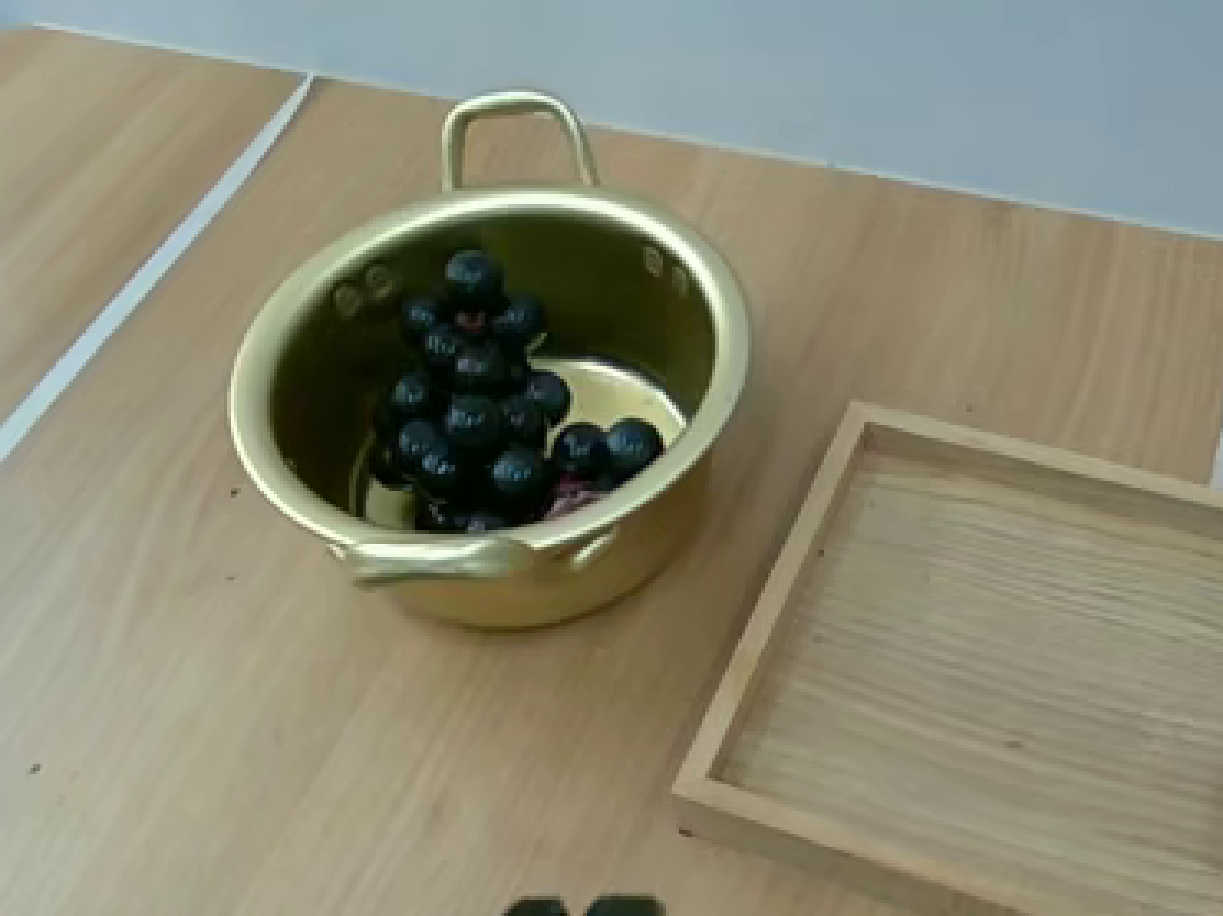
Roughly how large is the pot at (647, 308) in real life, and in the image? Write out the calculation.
Physical span ≈ 15.9 cm
Edge pixels: (346, 235), (675, 550)
Apparent span = √((675 − 346)² + (550 − 235)²) = 455 px
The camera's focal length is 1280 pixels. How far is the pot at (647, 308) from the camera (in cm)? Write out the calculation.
Depth = focal length × physical span ÷ apparent span = 1280 × 15.9 ÷ 455 = 44.7 cm
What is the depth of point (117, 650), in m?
0.433
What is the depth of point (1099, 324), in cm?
48.4
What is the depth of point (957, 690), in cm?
39.1
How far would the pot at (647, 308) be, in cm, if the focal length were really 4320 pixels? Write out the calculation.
Depth = focal length × physical span ÷ apparent span = 4320 × 15.9 ÷ 455 = 151.0 cm
